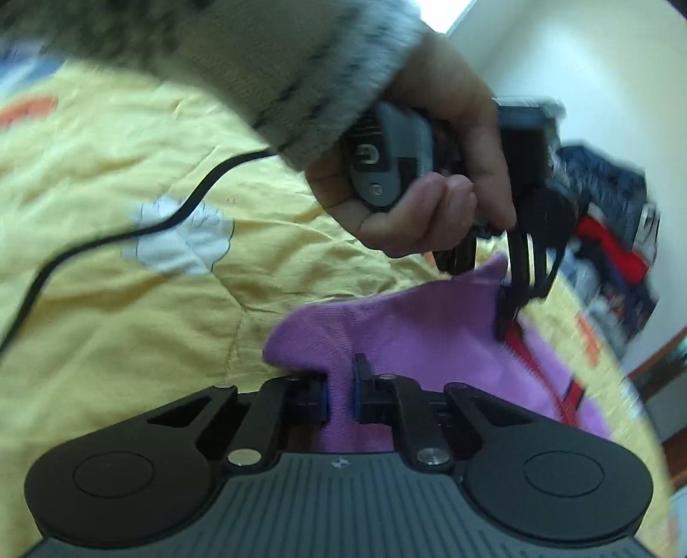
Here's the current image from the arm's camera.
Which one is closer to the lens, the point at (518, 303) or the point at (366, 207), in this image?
The point at (366, 207).
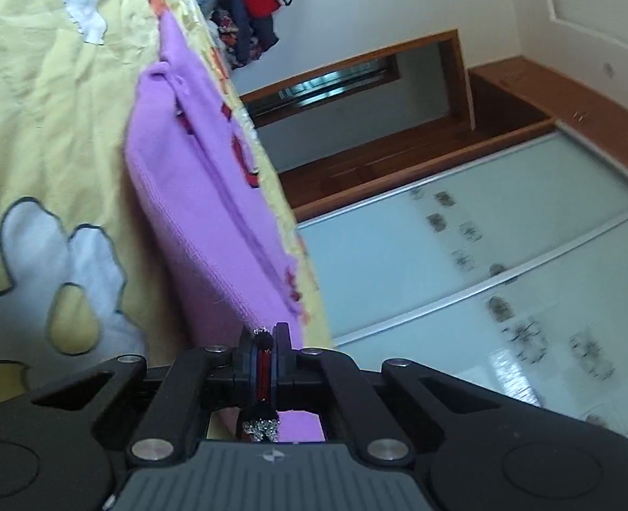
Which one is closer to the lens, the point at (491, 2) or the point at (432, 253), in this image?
The point at (432, 253).
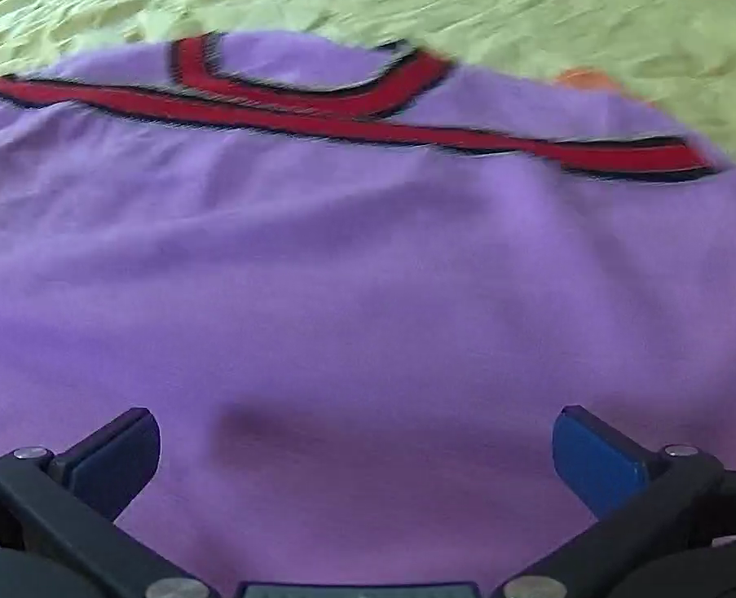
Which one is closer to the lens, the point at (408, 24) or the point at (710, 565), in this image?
The point at (710, 565).
